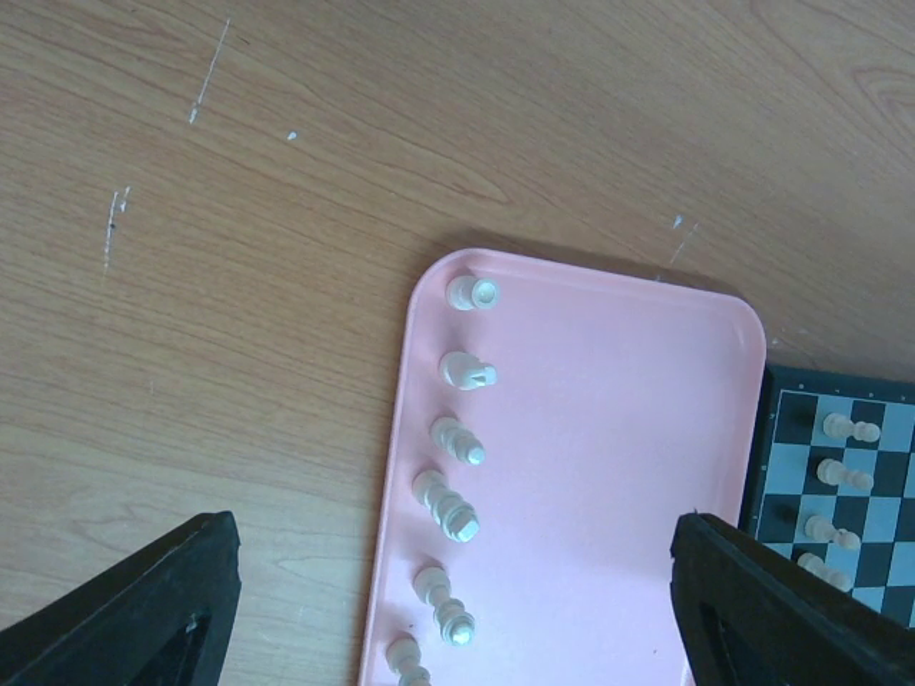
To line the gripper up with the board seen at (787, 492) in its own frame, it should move 21 cm to the right and 16 cm down.
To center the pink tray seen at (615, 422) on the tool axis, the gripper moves 9 cm to the right and 10 cm down.
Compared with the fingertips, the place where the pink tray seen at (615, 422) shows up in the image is higher.
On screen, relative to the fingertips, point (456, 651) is lower.
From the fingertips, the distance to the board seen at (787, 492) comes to 33 cm.
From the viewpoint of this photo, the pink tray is 31 cm away.
